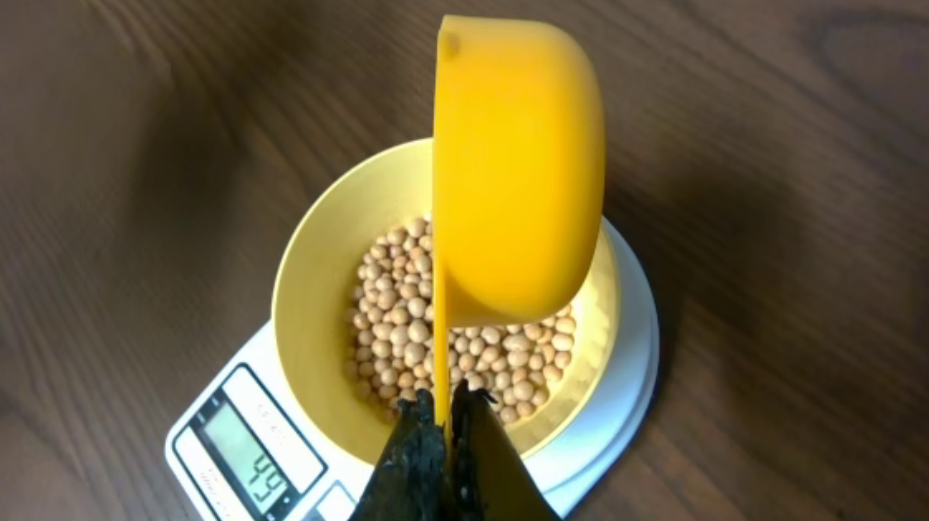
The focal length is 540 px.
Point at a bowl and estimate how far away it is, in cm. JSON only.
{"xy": [378, 195], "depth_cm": 21.4}
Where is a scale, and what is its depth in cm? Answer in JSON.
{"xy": [272, 480], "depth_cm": 23.6}
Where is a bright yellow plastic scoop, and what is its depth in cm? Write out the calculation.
Pixel: (519, 162)
Opposite edges: (432, 220), (598, 223)
Apparent size = √((598 − 432)² + (223 − 220)²) = 166 px
Real size ≈ 3.0 cm
Distance from the camera = focal length × real size / apparent size = 540 × 3.0 / 166 = 9.8 cm
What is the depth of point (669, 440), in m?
0.22
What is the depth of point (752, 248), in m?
0.24
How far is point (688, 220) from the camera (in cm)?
25.3
